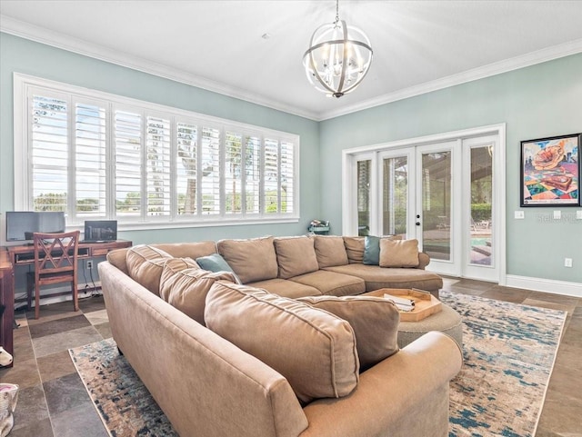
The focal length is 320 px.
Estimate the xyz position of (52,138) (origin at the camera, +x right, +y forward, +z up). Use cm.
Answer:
(-286, 382, 96)

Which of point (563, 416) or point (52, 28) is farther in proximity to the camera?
point (52, 28)

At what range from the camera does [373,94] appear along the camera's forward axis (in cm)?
578

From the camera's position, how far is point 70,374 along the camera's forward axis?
7.20 feet

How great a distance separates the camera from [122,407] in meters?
1.82

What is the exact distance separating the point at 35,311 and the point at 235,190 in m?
3.19

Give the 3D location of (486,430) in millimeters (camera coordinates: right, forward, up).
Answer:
(993, 1618, -1073)

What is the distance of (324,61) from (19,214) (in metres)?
3.60

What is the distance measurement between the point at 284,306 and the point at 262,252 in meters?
2.13

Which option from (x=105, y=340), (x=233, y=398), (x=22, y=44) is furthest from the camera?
(x=22, y=44)

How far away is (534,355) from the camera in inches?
95.8

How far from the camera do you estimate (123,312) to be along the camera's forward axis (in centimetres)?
181

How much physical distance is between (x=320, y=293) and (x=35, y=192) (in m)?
3.51

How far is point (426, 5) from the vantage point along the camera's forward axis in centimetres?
323

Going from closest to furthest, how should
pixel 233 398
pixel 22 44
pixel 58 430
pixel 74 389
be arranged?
pixel 233 398 < pixel 58 430 < pixel 74 389 < pixel 22 44

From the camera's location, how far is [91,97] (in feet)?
13.4

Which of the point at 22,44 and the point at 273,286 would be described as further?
the point at 22,44

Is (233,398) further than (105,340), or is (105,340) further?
(105,340)

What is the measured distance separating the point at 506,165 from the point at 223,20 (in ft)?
13.9

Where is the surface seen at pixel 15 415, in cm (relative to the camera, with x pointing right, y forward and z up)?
(-152, 176, -109)

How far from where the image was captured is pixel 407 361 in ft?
3.42

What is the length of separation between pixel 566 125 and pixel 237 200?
15.9ft

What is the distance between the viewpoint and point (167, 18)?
348 centimetres
